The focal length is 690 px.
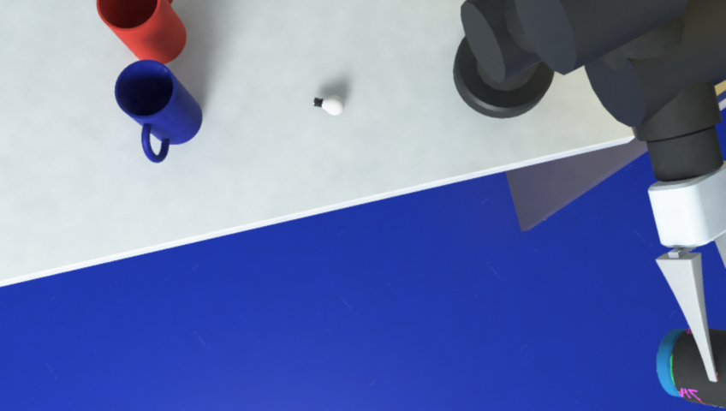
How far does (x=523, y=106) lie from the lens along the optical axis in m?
0.845

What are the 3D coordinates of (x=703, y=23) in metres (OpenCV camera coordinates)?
(0.286, -0.153, 0.584)

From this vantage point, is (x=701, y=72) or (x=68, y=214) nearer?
(x=701, y=72)

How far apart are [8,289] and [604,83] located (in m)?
1.583

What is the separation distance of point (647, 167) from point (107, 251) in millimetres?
1345

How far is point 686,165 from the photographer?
613 mm

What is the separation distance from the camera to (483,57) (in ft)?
2.477

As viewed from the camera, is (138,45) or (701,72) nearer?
(701,72)

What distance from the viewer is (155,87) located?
86.0cm

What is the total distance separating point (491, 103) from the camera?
0.845 meters

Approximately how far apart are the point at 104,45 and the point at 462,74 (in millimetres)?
469

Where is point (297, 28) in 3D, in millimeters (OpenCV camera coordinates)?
(-86, -231, 908)

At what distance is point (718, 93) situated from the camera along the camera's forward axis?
690mm

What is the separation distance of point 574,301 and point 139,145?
1161 millimetres

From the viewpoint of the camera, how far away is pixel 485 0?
27.61 inches

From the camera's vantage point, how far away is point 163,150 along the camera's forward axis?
852 millimetres

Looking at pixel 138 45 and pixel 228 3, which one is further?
pixel 228 3
